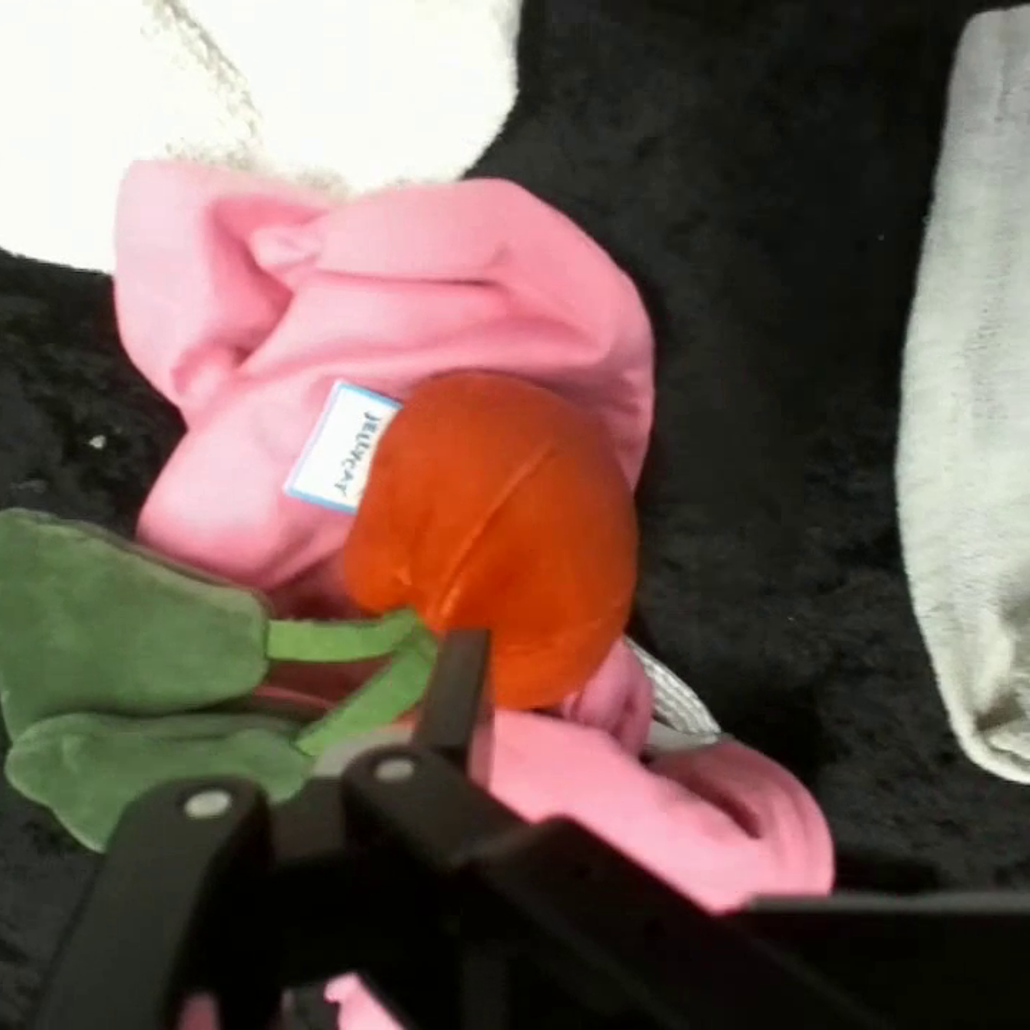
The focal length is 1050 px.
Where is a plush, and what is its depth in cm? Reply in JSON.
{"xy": [495, 527], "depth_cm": 22.6}
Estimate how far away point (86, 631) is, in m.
0.251
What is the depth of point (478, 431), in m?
0.234
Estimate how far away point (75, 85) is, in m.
0.256
